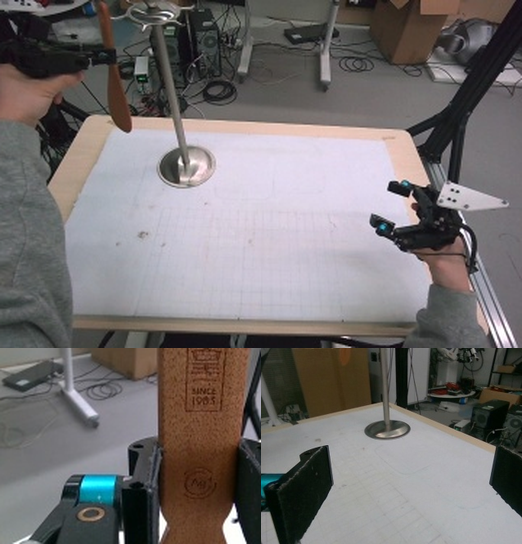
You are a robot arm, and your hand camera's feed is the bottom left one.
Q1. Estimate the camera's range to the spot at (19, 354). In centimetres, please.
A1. 183.2 centimetres

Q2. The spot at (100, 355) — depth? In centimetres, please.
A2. 258.2 centimetres

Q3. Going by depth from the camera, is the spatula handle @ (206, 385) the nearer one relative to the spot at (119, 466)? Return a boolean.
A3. true

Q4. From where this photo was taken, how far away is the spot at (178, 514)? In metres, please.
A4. 0.093 metres

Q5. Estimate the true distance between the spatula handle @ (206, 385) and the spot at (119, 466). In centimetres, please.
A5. 150.3 centimetres

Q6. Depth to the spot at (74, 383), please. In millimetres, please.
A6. 2284 millimetres

